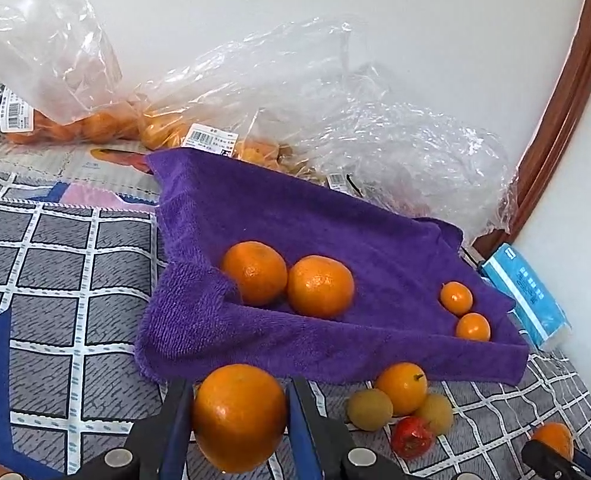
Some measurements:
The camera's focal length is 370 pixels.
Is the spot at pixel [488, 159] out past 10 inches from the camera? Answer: yep
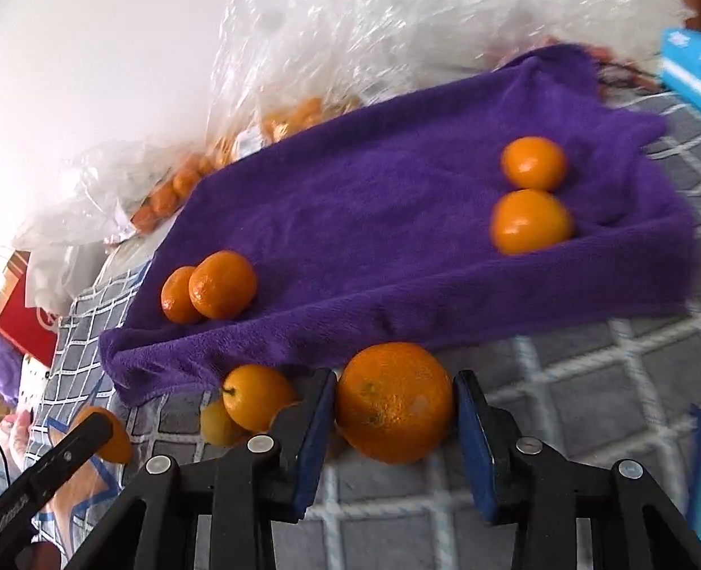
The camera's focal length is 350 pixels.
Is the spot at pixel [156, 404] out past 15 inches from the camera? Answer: nope
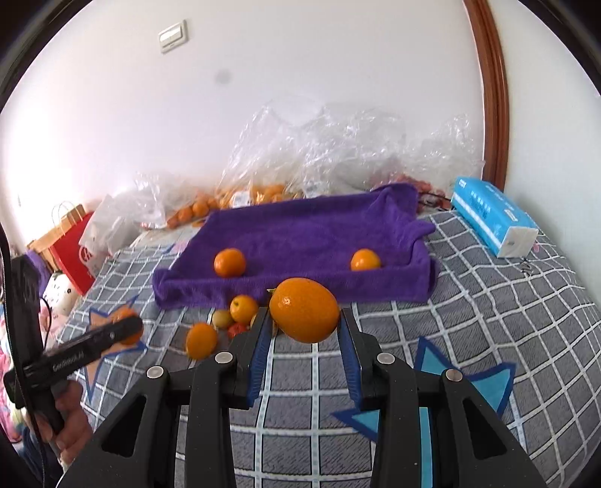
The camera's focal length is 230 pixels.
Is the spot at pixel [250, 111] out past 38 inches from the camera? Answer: nope
